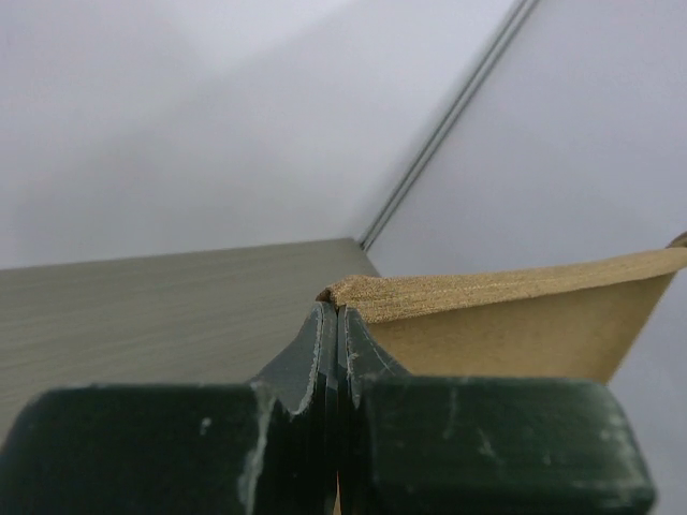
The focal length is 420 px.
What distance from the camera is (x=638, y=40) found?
68.9 centimetres

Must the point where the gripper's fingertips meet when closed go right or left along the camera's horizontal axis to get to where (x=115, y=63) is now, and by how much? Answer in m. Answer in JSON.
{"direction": "left", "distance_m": 0.291}

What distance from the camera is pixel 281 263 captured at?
39.24 inches

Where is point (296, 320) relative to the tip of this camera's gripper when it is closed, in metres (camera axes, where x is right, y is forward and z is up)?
(-0.098, 0.743, -0.109)

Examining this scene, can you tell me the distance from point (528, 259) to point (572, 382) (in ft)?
2.988

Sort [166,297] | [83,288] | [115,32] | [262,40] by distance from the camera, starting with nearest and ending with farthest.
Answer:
[115,32] < [262,40] < [83,288] < [166,297]

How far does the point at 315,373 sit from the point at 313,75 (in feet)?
2.345

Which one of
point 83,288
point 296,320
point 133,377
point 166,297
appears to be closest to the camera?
point 133,377

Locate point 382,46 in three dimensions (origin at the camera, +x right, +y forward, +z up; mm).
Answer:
(67, 740, 377)

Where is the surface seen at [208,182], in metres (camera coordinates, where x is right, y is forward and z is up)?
(-0.248, 0.767, 0.140)

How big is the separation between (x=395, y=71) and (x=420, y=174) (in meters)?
0.302

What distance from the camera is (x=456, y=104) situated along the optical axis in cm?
94.5

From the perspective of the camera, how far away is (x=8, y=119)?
1.697 feet

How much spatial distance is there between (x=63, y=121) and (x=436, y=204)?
0.761m

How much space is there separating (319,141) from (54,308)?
0.549 meters

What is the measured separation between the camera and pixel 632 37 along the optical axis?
0.694 meters

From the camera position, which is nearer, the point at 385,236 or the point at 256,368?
the point at 256,368

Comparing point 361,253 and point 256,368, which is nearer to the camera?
point 256,368

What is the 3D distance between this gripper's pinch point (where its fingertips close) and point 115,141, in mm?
601

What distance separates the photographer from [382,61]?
0.765 m

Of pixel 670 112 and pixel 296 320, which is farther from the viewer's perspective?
pixel 296 320

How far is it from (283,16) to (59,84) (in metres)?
0.310

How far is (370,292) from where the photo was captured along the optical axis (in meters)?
0.160

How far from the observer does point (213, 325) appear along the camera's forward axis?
2.592ft

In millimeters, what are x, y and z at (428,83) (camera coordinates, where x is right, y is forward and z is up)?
(176, 875, 369)

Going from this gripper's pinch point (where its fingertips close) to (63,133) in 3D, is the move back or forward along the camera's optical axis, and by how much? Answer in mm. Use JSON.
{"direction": "forward", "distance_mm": 416}

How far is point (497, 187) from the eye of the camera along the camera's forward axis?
90.2 centimetres
